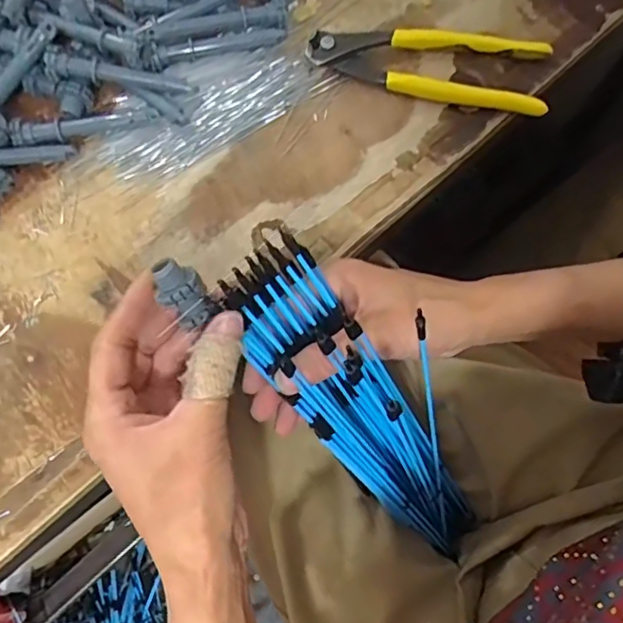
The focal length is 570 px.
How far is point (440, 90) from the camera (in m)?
0.383
